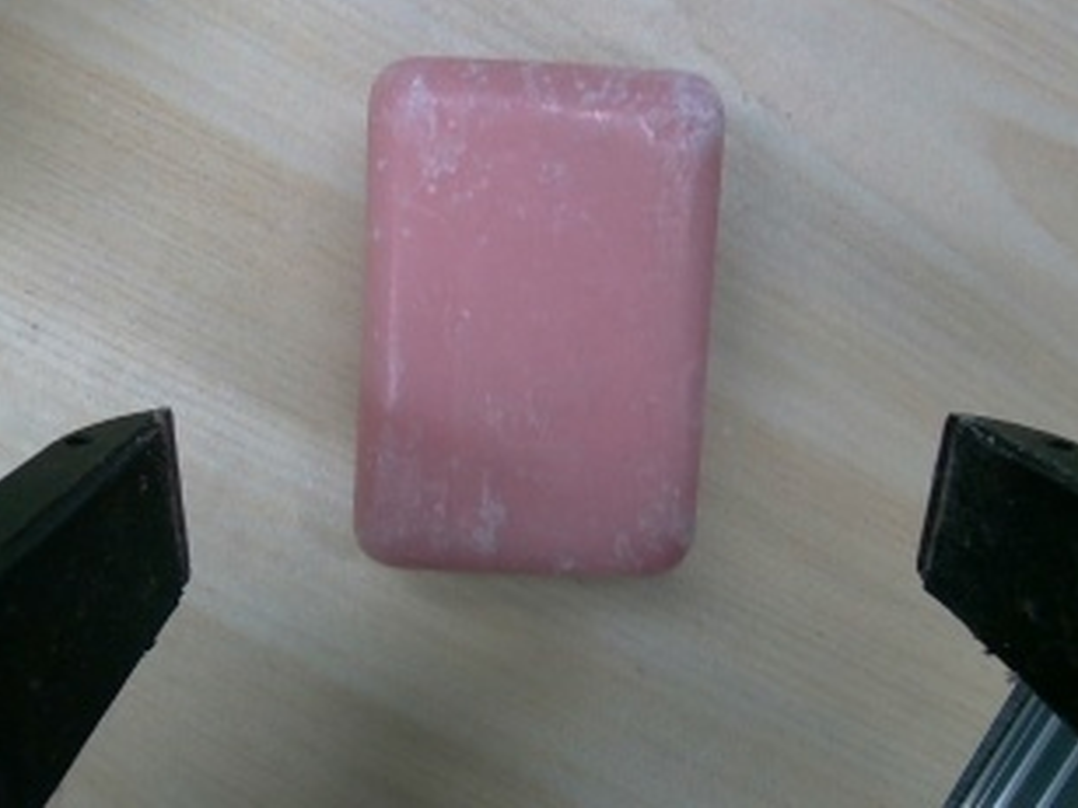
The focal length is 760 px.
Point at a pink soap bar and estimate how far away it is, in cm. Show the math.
Pixel: (544, 166)
Edges: (527, 572), (548, 65)
Size in pixels = √((548 - 527)² + (572 - 65)²) = 507 px
True size ≈ 7.5 cm
Depth = focal length × true size / size in pixels = 760 × 7.5 / 507 = 11.2 cm
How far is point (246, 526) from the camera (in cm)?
14.4
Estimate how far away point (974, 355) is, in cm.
14.2
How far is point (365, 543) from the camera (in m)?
0.12
